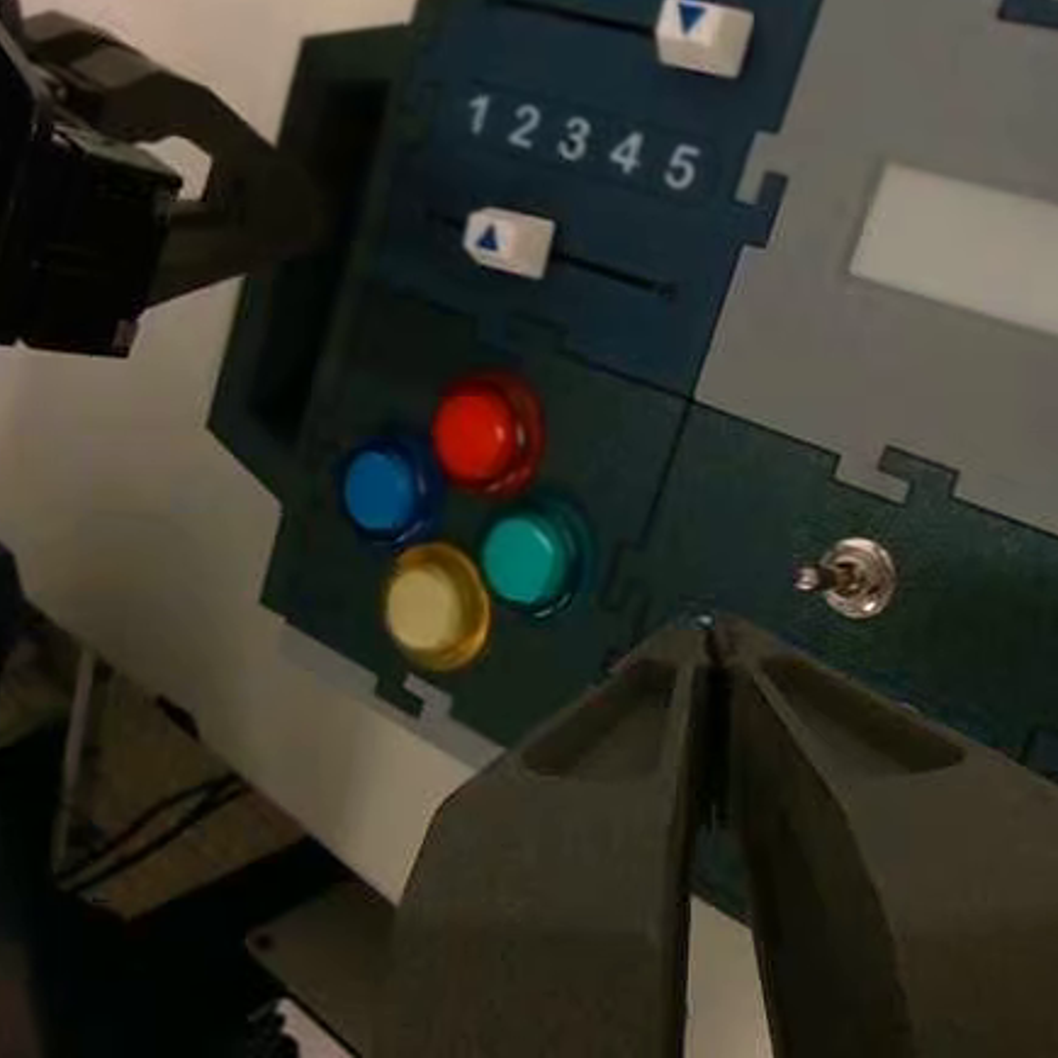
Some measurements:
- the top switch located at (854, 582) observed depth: 223mm
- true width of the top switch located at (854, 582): 17mm
